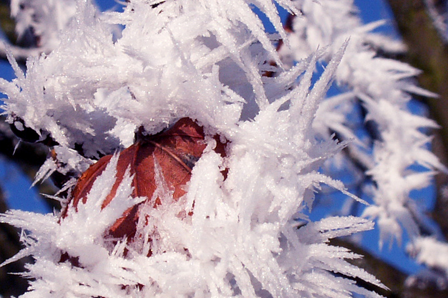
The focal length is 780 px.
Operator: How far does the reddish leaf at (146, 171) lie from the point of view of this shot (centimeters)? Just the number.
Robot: 17.6
